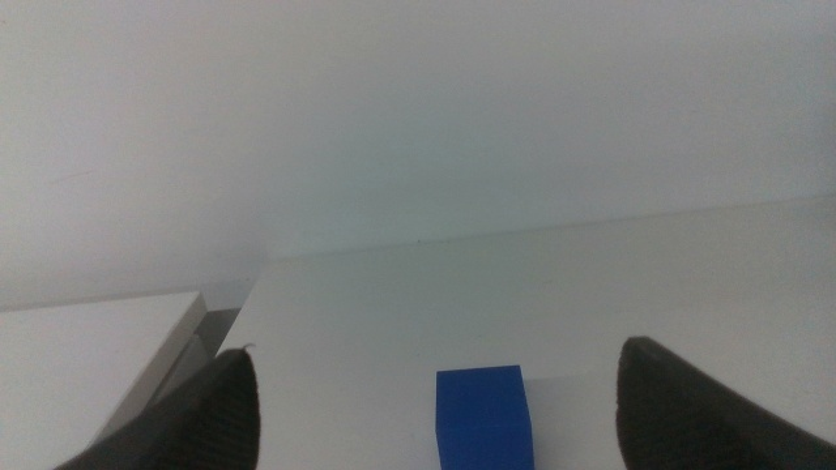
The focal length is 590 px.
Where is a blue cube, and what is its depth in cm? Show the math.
Pixel: (482, 417)
Edges: (435, 423), (530, 416)
Size in the image = √((530 - 435)² + (423 - 416)²) = 95 px
True size ≈ 5.1 cm
Distance = focal length × true size / size in the image = 590 × 5.1 / 95 = 31.7 cm
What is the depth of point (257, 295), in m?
0.589
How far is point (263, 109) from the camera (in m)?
0.587
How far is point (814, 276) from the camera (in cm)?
48.0
